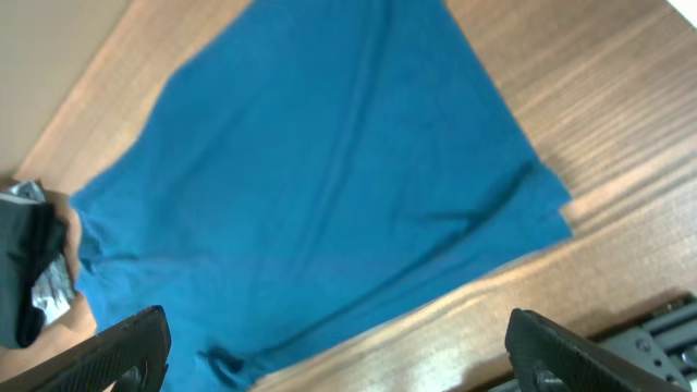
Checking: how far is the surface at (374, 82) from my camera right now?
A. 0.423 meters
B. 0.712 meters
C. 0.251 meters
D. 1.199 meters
A
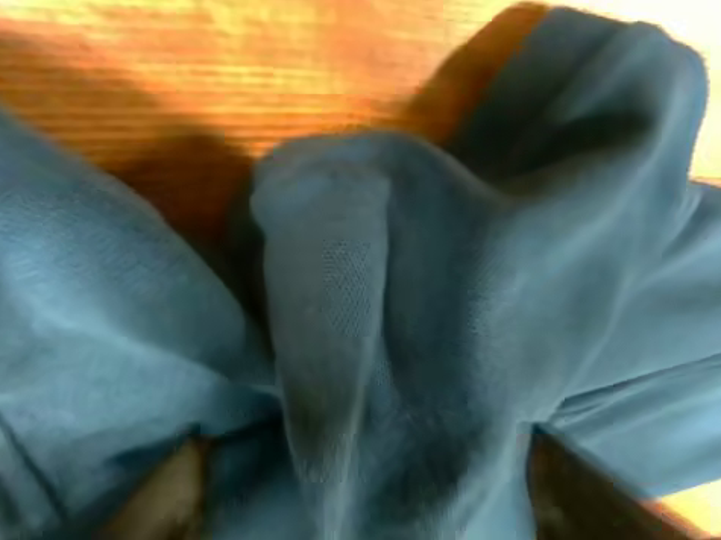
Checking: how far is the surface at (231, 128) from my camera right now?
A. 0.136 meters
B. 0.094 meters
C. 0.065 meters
A
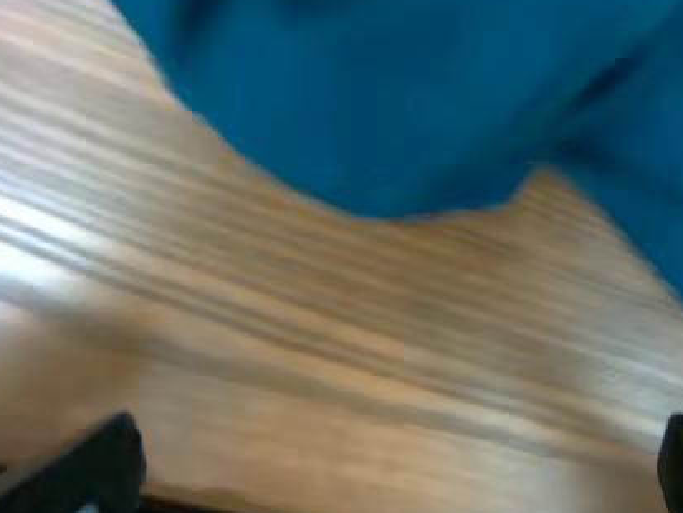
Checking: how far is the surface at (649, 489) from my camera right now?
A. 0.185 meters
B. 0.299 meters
B
